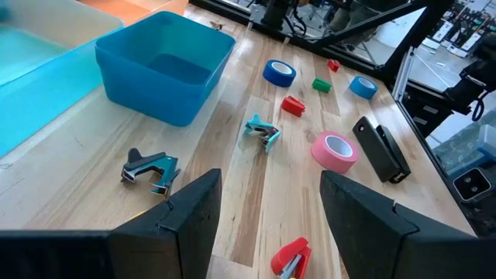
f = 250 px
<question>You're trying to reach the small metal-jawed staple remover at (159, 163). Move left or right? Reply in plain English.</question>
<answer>I'd say left.</answer>
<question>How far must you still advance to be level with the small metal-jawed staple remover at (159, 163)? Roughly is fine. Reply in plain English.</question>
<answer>The small metal-jawed staple remover at (159, 163): 5 inches.</answer>
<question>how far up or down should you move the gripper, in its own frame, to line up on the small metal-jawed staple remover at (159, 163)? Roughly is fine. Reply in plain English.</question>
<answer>Shift 2 inches down.</answer>
